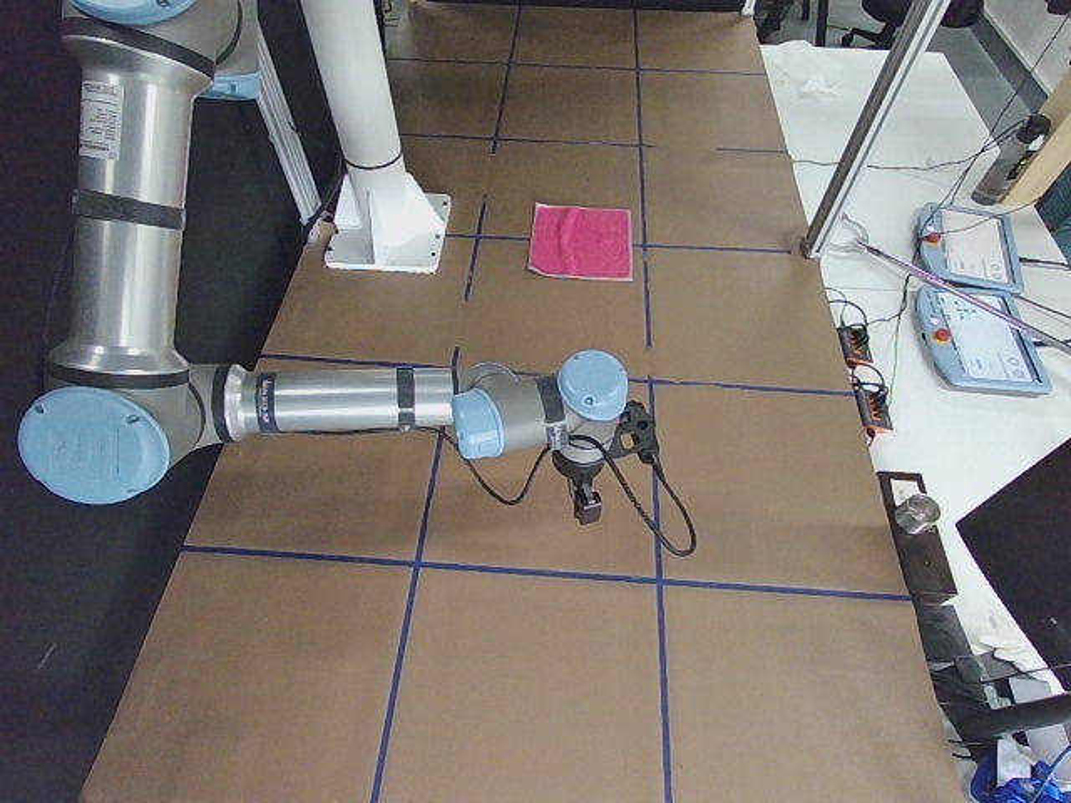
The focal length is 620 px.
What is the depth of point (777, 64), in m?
2.141
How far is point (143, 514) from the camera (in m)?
1.071
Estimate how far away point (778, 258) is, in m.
1.444
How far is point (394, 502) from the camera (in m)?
1.084
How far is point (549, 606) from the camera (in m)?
0.981
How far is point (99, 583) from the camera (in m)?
0.978
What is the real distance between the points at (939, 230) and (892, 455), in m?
0.718
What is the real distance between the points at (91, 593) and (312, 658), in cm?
36.5
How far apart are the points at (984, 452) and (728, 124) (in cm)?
108.3
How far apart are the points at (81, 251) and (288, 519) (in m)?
0.616
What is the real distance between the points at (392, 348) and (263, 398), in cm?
56.4
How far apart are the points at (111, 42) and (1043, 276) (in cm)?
193.1
